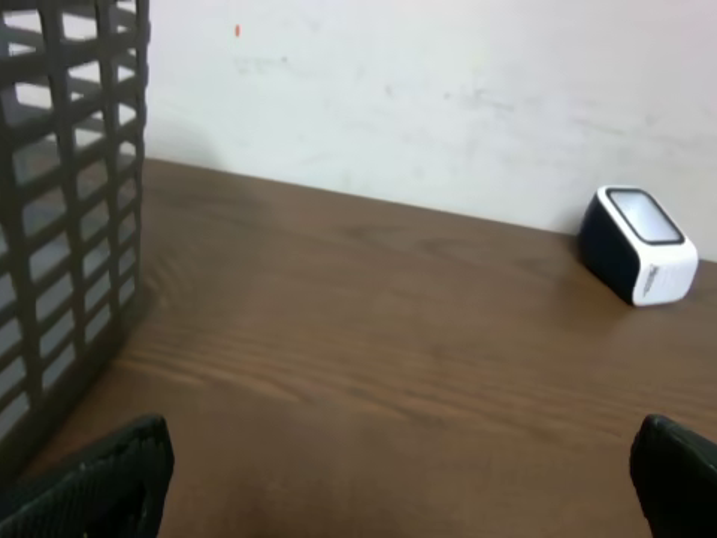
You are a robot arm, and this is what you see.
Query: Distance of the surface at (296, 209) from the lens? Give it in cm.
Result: 56.2 cm.
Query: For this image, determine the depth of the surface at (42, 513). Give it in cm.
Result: 6.9 cm.
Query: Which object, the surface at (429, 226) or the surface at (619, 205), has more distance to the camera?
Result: The surface at (429, 226).
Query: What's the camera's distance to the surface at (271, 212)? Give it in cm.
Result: 54.6 cm.
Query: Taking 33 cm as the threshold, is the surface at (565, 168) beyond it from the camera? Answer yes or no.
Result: Yes.
